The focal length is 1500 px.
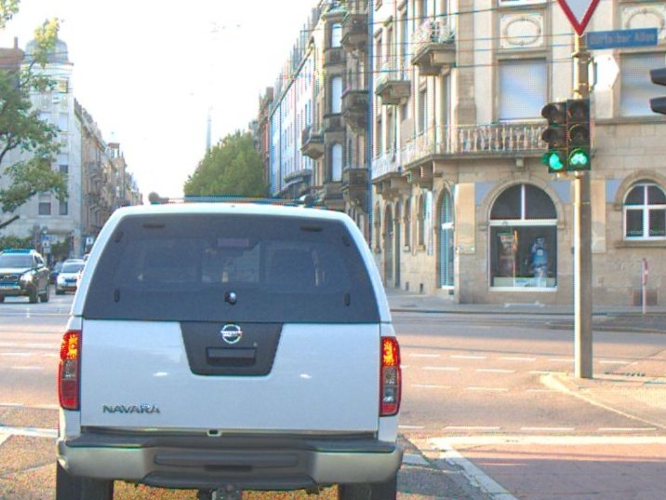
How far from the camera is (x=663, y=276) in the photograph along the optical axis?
4775cm

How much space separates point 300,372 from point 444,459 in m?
4.36

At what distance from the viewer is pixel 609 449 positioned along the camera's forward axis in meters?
11.6

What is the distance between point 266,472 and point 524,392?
9632mm

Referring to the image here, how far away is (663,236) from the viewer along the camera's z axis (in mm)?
48017

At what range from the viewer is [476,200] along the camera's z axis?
4979cm

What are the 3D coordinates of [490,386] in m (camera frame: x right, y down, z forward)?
(1.80, 1.49, 17.26)

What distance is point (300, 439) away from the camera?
734 cm

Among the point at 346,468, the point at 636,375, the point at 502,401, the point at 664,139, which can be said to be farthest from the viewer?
the point at 664,139

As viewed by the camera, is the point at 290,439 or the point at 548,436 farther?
the point at 548,436

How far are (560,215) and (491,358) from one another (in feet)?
92.5

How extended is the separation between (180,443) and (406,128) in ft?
173

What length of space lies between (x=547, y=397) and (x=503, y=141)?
33480 millimetres

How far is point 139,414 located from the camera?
7272mm

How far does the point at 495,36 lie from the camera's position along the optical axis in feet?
163

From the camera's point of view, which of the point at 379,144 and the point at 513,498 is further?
the point at 379,144

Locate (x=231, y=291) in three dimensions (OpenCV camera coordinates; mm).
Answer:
(-583, 229, 8596)

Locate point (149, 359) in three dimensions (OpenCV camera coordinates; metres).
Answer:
(-0.89, 0.51, 7.26)

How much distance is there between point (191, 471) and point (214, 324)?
0.70 m

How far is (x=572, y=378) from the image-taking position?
58.1 ft

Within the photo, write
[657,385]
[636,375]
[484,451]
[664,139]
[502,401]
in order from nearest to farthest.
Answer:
[484,451] → [502,401] → [657,385] → [636,375] → [664,139]

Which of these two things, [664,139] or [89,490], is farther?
[664,139]

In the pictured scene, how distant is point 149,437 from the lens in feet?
24.0
